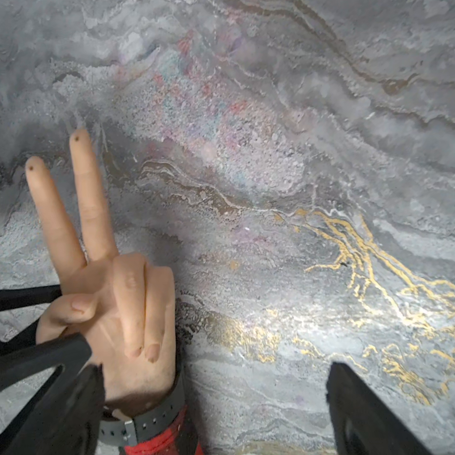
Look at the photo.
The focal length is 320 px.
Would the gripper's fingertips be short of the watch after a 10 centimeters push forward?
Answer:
No.
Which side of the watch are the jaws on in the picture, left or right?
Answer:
Right.
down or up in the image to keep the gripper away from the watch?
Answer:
Up.
